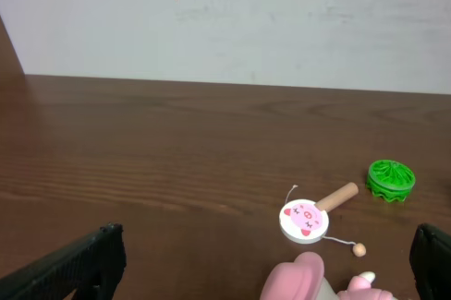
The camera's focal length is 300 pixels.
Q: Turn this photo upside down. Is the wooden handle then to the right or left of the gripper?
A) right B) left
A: B
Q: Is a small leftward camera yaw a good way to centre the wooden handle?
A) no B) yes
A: A
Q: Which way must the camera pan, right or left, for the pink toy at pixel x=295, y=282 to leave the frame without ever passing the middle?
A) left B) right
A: A
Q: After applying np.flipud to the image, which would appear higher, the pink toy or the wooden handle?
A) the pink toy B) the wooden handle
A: A
